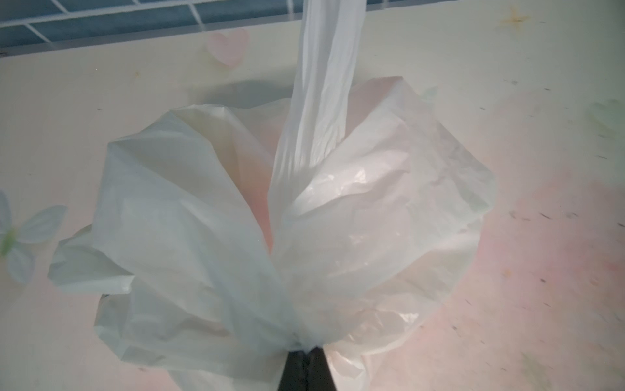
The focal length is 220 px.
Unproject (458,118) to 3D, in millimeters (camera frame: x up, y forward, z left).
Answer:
(98, 245, -173)

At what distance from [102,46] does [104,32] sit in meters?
0.018

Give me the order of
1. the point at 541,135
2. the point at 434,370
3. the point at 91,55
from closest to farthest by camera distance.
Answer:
the point at 434,370 < the point at 541,135 < the point at 91,55

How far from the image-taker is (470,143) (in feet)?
0.787

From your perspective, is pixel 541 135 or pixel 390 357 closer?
pixel 390 357

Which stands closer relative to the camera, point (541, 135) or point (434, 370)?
point (434, 370)

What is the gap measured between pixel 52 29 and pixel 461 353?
55.8 centimetres

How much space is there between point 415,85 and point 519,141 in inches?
4.91

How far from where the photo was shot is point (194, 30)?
27.1cm

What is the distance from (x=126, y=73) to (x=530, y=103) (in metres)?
0.476

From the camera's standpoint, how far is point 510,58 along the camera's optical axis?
0.254m

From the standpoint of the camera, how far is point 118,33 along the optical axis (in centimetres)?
27.2

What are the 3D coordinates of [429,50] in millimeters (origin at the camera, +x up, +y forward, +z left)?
(181, 260, -149)

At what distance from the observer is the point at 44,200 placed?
0.805 feet

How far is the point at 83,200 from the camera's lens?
24.4 centimetres

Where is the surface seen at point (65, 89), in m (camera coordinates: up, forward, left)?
(0.142, 0.269, 0.294)

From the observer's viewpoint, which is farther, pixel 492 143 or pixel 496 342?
pixel 492 143

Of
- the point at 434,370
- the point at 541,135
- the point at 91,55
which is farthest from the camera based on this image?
the point at 91,55

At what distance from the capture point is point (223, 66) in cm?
26.7

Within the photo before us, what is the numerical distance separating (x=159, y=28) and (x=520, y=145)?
17.14 inches

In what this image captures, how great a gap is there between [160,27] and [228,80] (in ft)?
0.334

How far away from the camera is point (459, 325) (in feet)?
0.700

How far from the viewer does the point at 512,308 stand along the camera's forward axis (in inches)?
8.43
